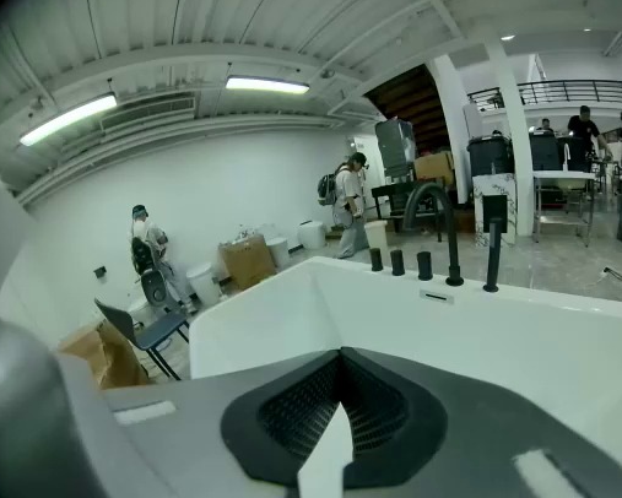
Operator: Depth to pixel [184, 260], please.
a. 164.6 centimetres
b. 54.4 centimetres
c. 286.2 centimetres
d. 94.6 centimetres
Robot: c
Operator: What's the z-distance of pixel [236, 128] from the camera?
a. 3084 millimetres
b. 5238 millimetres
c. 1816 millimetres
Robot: a
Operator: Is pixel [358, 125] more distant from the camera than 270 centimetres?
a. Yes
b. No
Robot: a
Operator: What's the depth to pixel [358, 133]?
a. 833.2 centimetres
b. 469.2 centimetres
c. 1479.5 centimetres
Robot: b
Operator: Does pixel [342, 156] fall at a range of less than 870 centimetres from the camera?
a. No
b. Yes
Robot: b
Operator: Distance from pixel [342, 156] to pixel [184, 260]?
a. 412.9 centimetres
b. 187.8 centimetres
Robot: a
